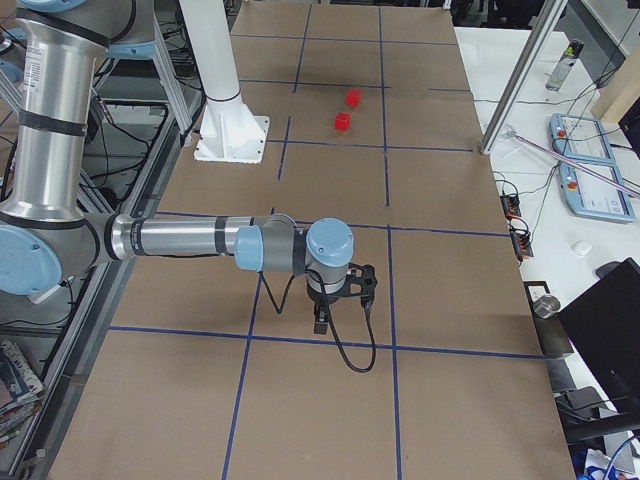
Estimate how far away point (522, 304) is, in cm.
108.4
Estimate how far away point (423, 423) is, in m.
0.902
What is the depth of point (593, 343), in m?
0.900
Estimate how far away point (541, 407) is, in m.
0.921
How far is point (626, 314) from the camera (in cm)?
78.8
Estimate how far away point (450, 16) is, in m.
2.080
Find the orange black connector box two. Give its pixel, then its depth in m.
(520, 237), 1.295 m
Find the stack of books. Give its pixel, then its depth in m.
(21, 393), 1.531 m
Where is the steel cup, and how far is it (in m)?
(546, 306), 1.089 m
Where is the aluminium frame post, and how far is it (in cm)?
(549, 16), 101.8 cm
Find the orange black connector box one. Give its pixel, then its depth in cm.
(510, 202), 138.5 cm
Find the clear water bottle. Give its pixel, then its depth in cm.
(563, 68), 178.2 cm
